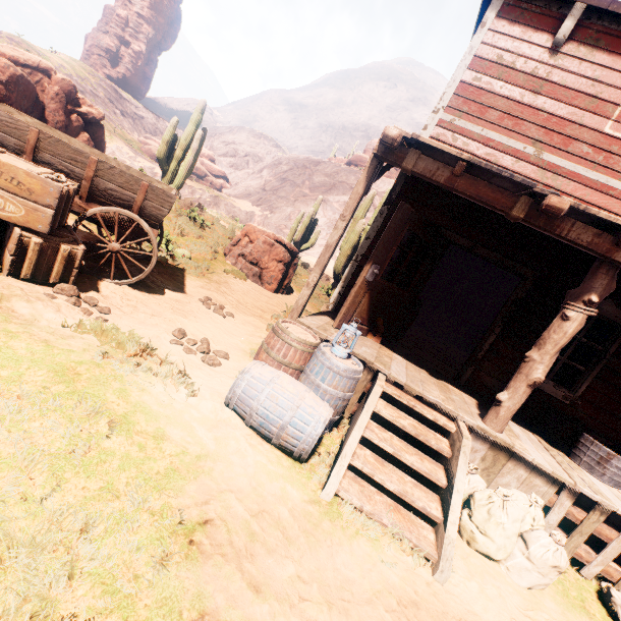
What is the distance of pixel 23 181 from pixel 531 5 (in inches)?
307

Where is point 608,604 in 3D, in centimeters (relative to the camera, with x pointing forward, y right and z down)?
(376, 340, 336)

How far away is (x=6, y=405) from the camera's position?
2138 mm

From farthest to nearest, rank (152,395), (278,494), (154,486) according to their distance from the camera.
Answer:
(152,395) → (278,494) → (154,486)

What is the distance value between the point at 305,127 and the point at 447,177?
87.5 metres

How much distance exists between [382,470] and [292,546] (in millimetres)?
1382

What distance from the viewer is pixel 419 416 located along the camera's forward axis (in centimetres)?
450

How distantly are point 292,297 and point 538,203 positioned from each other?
24.5 feet

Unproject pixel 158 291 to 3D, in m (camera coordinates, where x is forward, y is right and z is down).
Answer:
(5.53, -2.61, -0.32)

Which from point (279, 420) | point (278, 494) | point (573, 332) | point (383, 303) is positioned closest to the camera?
point (278, 494)

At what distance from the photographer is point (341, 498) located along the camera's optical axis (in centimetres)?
317

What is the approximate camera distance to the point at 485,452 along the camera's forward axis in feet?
14.1

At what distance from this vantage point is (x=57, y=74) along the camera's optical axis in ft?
35.2

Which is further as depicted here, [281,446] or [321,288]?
[321,288]

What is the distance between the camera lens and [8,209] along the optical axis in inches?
135

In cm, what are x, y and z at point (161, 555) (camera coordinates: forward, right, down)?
(191, -89, 146)

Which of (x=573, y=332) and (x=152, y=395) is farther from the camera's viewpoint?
(x=573, y=332)

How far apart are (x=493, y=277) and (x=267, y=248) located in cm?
913

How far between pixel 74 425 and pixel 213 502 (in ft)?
3.69

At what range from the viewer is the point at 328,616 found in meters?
2.06

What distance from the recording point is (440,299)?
1351cm

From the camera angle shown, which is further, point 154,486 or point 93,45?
point 93,45

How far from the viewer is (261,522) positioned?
95.1 inches
